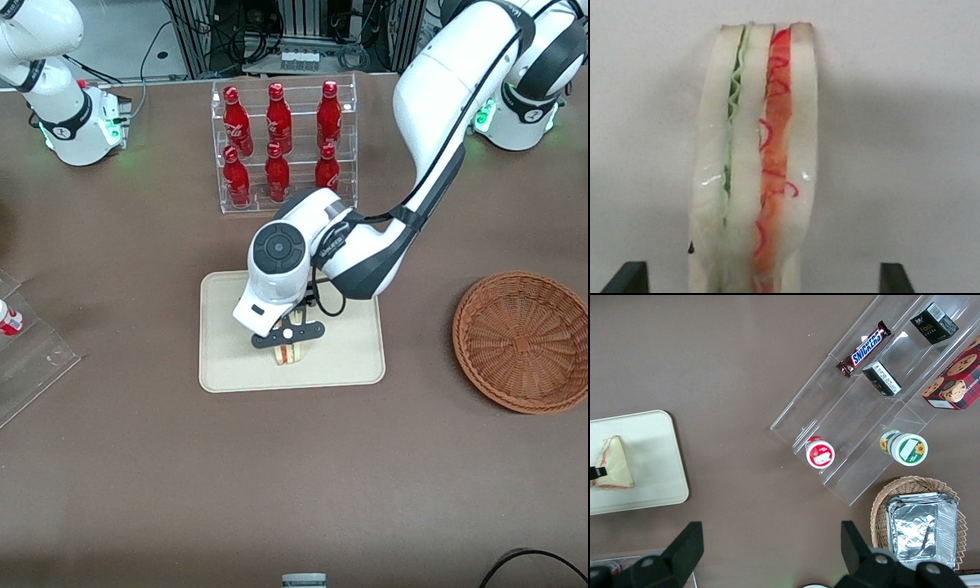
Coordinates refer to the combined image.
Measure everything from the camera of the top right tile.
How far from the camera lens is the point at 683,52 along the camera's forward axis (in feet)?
0.763

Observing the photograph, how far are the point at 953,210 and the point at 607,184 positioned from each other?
191 mm

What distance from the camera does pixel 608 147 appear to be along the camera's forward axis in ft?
0.812

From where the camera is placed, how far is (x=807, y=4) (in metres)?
0.226

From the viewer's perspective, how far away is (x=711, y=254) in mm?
169

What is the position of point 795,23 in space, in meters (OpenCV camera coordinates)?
(0.005, -0.060, 0.226)

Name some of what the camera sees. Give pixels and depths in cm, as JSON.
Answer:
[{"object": "sandwich", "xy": [753, 216], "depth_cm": 17.2}]

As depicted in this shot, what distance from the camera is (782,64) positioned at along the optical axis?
208 millimetres

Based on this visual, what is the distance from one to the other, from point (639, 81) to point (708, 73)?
4.8 centimetres

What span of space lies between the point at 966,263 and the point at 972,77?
11.1cm

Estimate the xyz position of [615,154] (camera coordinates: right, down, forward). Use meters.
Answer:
(-0.089, 0.004, 0.249)

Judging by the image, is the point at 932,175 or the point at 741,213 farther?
the point at 932,175

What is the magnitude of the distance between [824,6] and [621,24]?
3.93 inches

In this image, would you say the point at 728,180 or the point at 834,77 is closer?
the point at 728,180

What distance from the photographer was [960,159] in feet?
0.829

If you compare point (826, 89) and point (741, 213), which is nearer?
point (741, 213)

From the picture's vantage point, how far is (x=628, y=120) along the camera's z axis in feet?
0.798

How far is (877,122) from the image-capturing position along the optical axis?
245 mm
